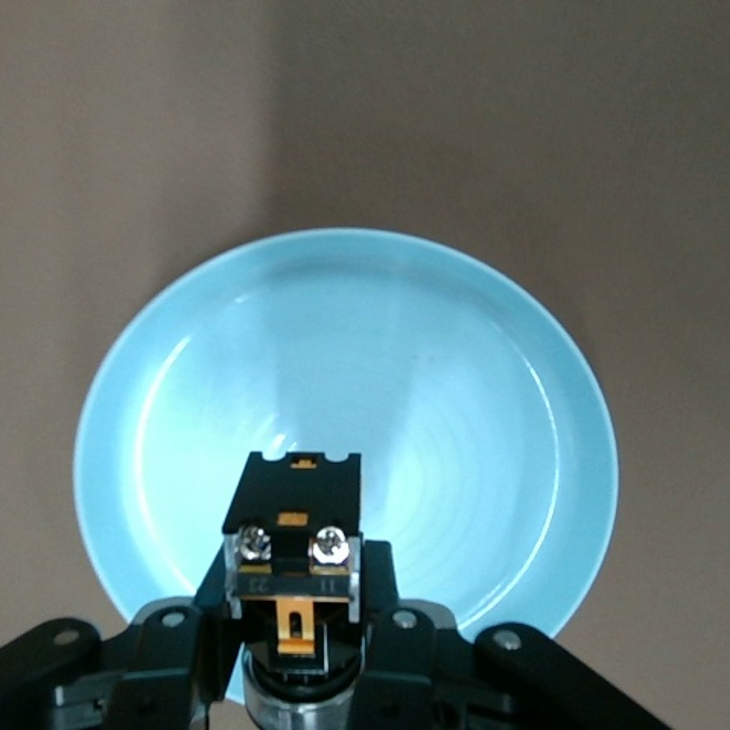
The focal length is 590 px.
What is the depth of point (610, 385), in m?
0.206
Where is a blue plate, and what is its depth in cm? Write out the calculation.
Position in the image: (382, 345)
Endpoints: (82, 414), (615, 445)
Apparent size = sqrt((615 - 82)^2 + (445 - 414)^2) = 534 px
True size ≈ 17.5 cm
Depth = focal length * true size / apparent size = 590 * 17.5 / 534 = 19.3 cm
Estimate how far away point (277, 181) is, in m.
0.190
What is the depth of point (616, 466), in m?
0.189
